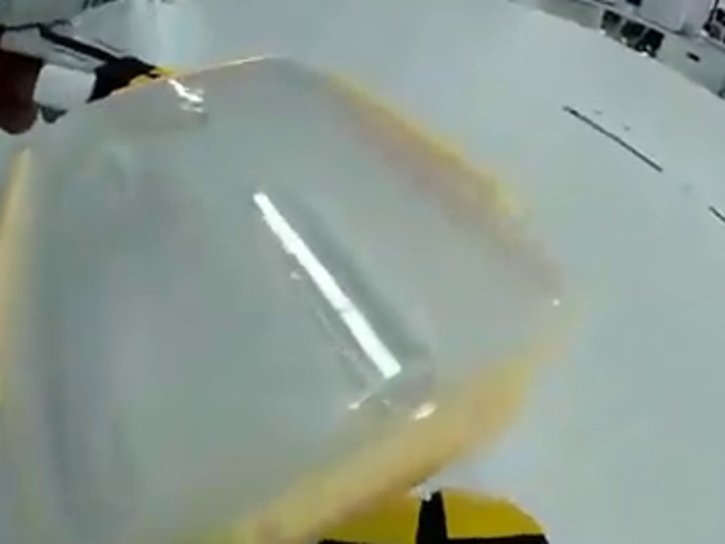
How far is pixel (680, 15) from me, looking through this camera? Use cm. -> The depth is 155.1cm.
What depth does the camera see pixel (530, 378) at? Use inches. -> Approximately 6.5in.
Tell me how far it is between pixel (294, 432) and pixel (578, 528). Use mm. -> About 109mm.
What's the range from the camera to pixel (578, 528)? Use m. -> 0.119m from the camera.
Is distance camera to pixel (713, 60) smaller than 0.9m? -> No
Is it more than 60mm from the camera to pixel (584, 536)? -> Yes
